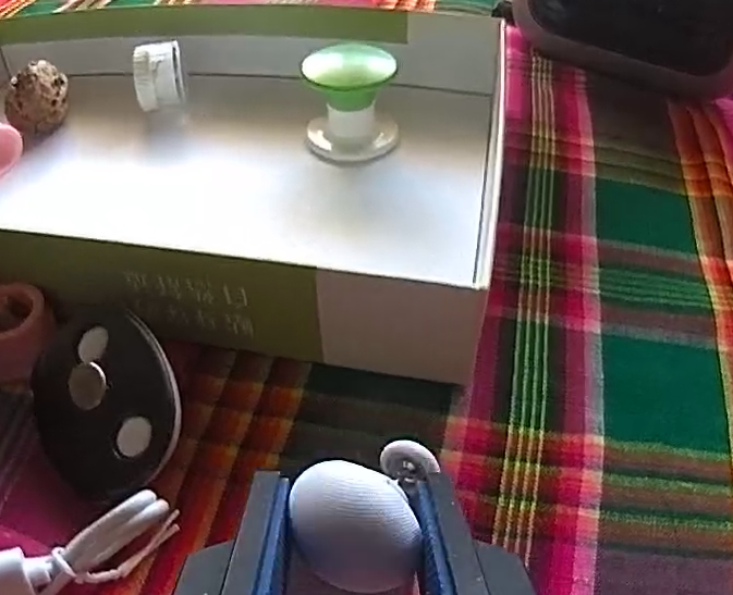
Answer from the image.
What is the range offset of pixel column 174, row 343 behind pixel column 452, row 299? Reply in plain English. Behind pixel column 452, row 299, at a greater camera distance, sits pixel column 174, row 343, by 3.2 centimeters.
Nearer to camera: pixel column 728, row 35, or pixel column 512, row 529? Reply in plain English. Of pixel column 728, row 35 and pixel column 512, row 529, the one in front from the camera's view is pixel column 512, row 529.
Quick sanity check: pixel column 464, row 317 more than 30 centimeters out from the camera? No
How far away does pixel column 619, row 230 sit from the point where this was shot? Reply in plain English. Measured from the camera, pixel column 619, row 230 is 21.0 centimeters away.
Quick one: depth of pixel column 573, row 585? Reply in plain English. The depth of pixel column 573, row 585 is 13.0 centimeters.
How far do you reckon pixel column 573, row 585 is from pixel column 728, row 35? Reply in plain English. Taking depth into account, pixel column 573, row 585 and pixel column 728, row 35 are 22.7 centimeters apart.
